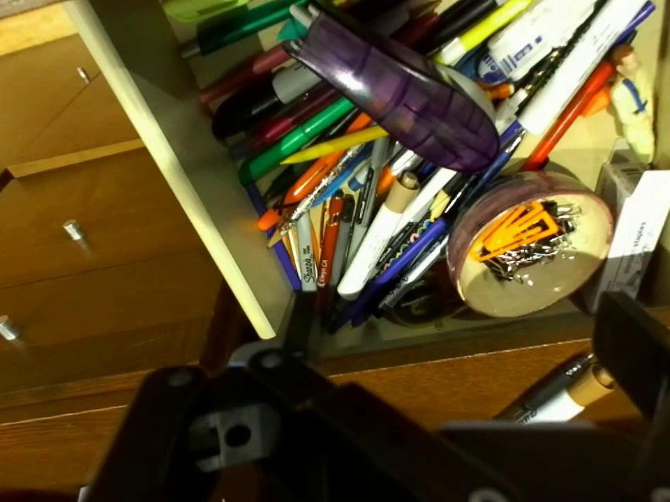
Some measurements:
distance camera point (604,401) -> 12.3 in
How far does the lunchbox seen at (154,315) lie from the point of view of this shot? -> Not in the image
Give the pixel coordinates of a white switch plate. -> White switch plate not visible
Locate a dark marker and estimate the distance from the camera (inches). -> (546,383), 11.9 in
Any white marker in view? Return a boolean. -> True
